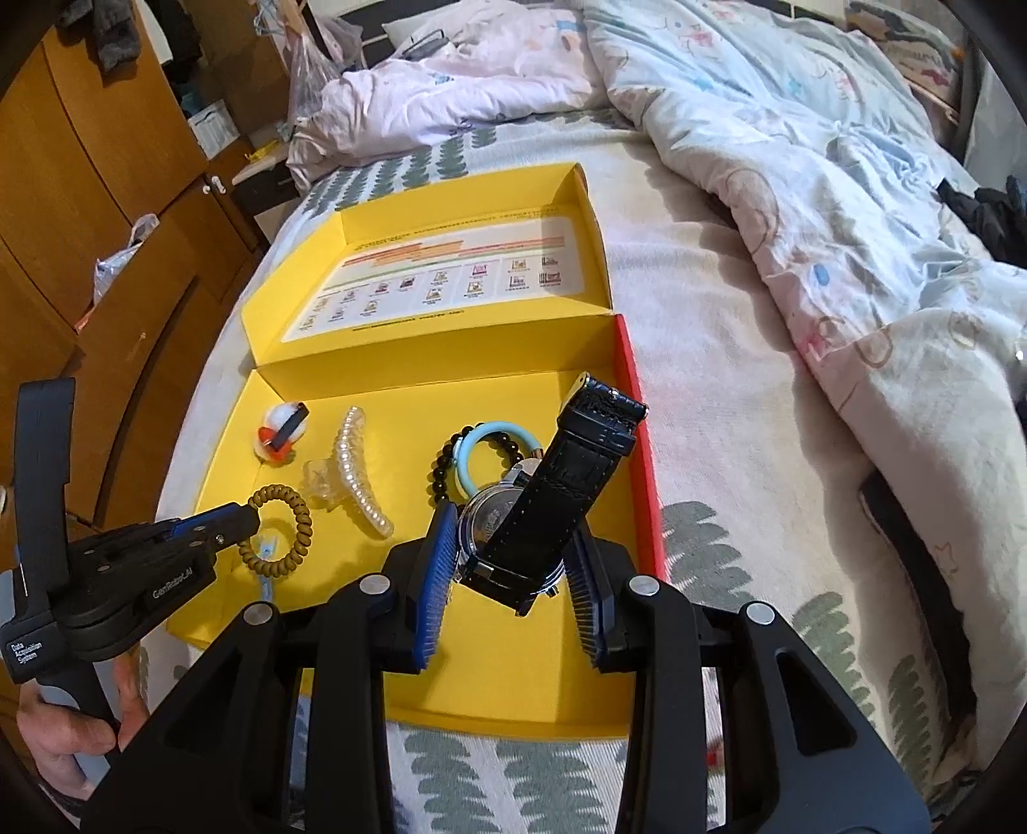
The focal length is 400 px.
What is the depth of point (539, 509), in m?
0.099
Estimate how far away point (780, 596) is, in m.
0.185
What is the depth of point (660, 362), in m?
0.295
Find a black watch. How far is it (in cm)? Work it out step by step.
Pixel: (597, 421)
Edge pixels: (529, 479), (587, 512)
Size in the image = √((587 - 529)² + (512 - 479)²) = 67 px
Real size ≈ 1.7 cm
Depth = focal length · real size / size in the image = 400 · 1.7 / 67 = 10.1 cm
